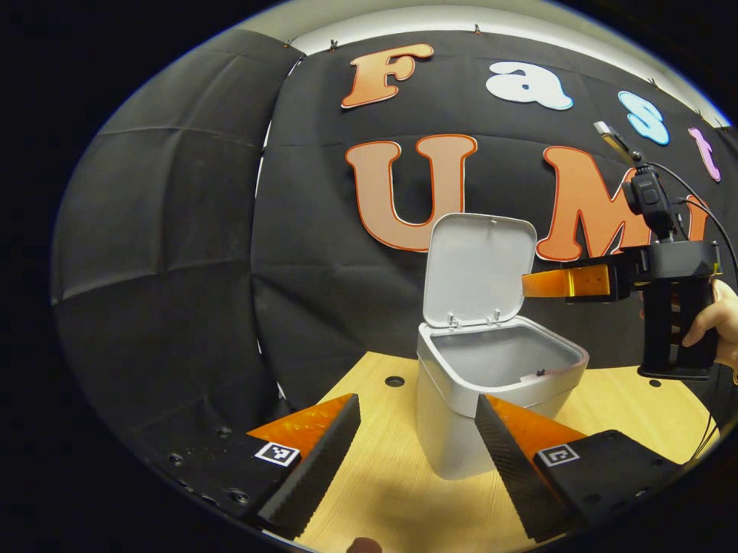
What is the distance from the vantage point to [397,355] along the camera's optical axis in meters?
0.88

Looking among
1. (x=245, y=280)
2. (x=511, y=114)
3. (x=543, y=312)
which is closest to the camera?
(x=511, y=114)

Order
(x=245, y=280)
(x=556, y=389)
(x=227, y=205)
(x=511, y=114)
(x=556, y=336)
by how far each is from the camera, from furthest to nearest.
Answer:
(x=245, y=280) > (x=227, y=205) > (x=511, y=114) > (x=556, y=336) > (x=556, y=389)

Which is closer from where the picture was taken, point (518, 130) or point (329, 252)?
point (518, 130)

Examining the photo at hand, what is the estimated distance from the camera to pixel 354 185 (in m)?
0.69

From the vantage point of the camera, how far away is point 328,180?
0.71 meters

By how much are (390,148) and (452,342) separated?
587mm

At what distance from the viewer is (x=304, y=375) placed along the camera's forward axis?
0.94 metres

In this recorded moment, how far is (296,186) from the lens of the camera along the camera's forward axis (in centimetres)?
72.8

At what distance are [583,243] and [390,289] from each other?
59.5cm

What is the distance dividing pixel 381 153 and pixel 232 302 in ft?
2.25

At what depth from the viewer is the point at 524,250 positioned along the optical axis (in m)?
0.41

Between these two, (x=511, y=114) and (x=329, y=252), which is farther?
(x=329, y=252)

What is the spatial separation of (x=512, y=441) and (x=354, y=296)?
0.75m

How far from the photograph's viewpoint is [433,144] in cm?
52.2

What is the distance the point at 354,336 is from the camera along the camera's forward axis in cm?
89.7

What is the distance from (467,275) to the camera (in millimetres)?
426

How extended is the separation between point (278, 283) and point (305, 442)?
797 millimetres

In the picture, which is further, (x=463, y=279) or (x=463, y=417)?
(x=463, y=279)

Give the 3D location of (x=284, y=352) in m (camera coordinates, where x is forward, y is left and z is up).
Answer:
(0.908, 0.348, -0.333)

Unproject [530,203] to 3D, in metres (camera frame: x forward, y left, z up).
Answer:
(0.499, -0.394, 0.216)

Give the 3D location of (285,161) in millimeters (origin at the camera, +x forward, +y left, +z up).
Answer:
(705, 293, 424)

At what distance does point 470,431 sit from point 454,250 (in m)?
0.33
